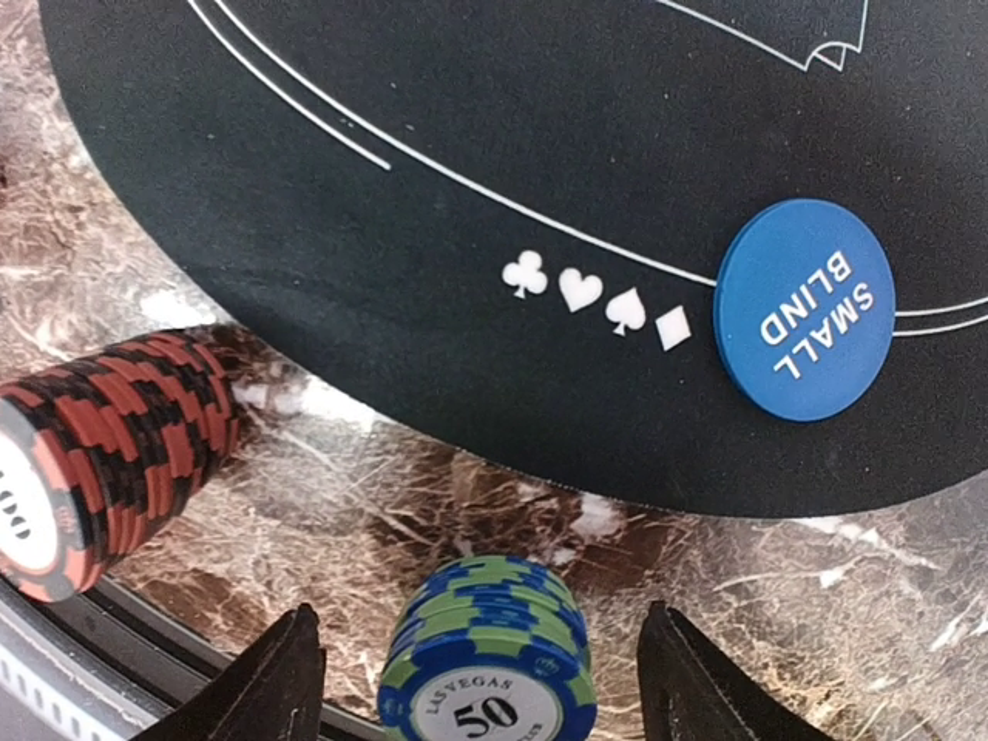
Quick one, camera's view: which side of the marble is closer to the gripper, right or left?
Left
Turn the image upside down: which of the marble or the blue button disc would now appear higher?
The marble
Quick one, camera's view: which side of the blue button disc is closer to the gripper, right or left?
Left
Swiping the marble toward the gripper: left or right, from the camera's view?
Left
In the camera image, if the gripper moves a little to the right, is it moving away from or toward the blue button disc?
Toward
